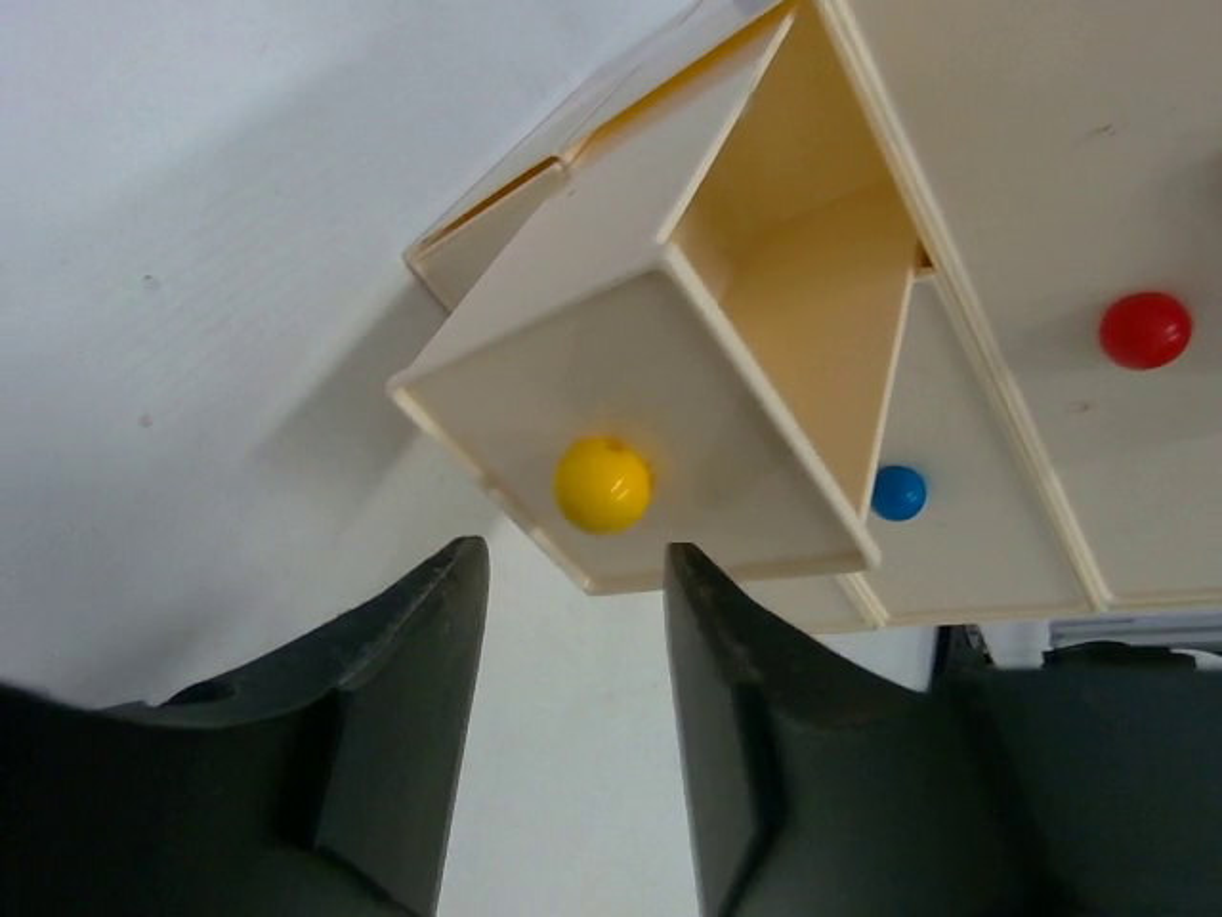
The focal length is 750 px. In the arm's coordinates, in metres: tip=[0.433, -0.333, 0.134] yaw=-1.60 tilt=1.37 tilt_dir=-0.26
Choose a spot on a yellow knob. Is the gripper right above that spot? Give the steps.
Yellow knob: pixel (604, 486)
Going straight down, the gripper lands at: (575, 555)
Error right in the image ≈ -0.008 m (as if seen from straight overhead; perspective puts the point's pixel right of the landing spot)
Error up in the image ≈ 0.009 m
Image right, in the arm's axes = (cos(yaw), sin(yaw)) = (cos(-1.60), sin(-1.60)) = (-0.029, -1.000)
Image up, in the arm's axes = (-sin(yaw), cos(yaw)) = (1.000, -0.029)
Move = error right × image right + error up × image up = -0.008 × (-0.029, -1.000) + 0.009 × (1.000, -0.029) = (0.009, 0.008) m
Target = tip + move = (0.433, -0.333) + (0.009, 0.008) = (0.442, -0.325) m
Distance to move = √(0.009² + 0.008²) = 0.012 m
Lined up (within 0.02 m)? 0.012 < 0.02, so yes
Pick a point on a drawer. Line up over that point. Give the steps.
Drawer: pixel (694, 306)
Going straight down, the gripper lands at: (575, 555)
Error right in the image ≈ -0.026 m (as if seen from straight overhead; perspective puts the point's pixel right of the landing spot)
Error up in the image ≈ 0.023 m
Image right, in the arm's axes = (cos(yaw), sin(yaw)) = (cos(-1.60), sin(-1.60)) = (-0.029, -1.000)
Image up, in the arm's axes = (-sin(yaw), cos(yaw)) = (1.000, -0.029)
Move = error right × image right + error up × image up = -0.026 × (-0.029, -1.000) + 0.023 × (1.000, -0.029) = (0.024, 0.025) m
Target = tip + move = (0.433, -0.333) + (0.024, 0.025) = (0.457, -0.308) m
Distance to move = √(0.024² + 0.025²) = 0.035 m
Already lined up (within 0.02 m)? 0.035 ≥ 0.02, so no
